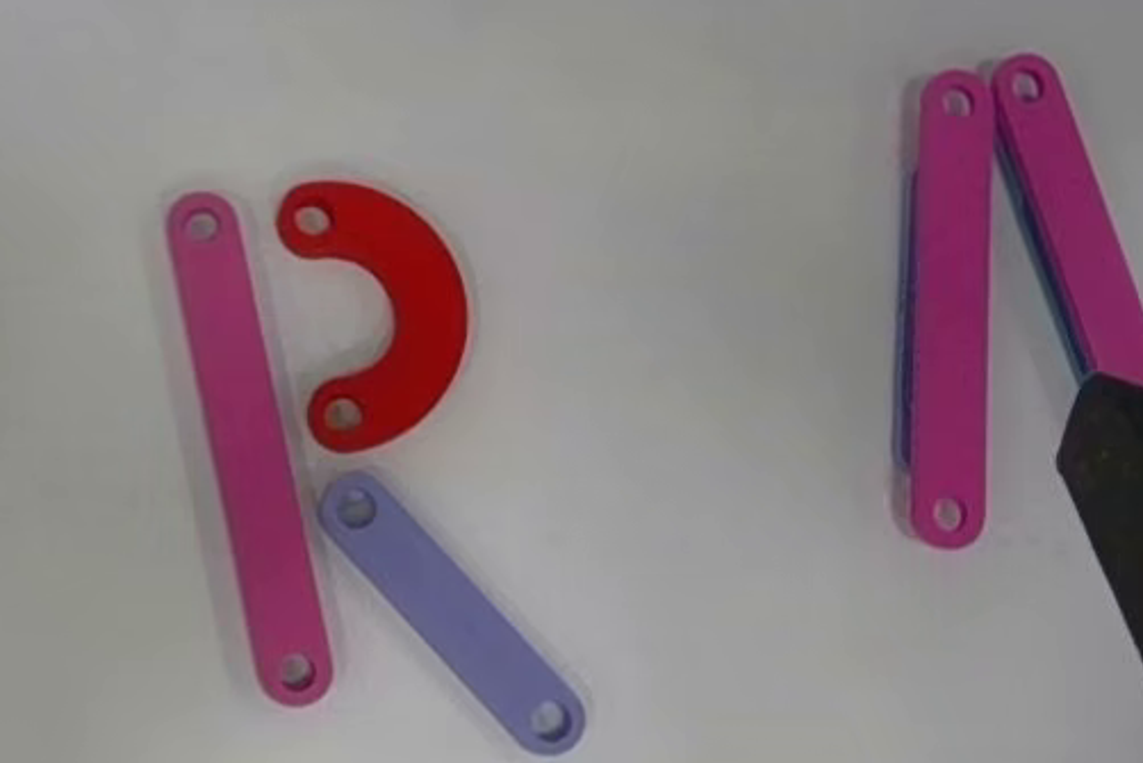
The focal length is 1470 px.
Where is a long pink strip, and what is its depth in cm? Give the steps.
Position in the image: (941, 449)
Endpoints: (941, 547), (952, 71)
Apparent size = √((952 - 941)² + (547 - 71)²) = 476 px
Real size ≈ 13.1 cm
Depth = focal length × real size / apparent size = 1470 × 13.1 / 476 = 40.5 cm
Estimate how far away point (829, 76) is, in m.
0.405
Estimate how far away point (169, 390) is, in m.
0.365
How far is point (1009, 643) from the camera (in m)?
0.390
